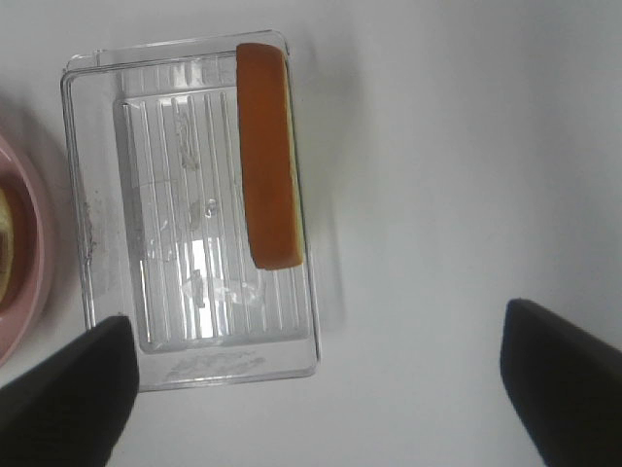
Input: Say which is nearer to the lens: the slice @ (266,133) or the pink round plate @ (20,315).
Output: It looks like the slice is nearer.
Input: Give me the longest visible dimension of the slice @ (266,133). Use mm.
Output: close to 98mm
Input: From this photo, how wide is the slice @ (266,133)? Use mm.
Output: I'd put it at 24mm.
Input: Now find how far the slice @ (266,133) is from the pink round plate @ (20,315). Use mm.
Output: approx 230mm
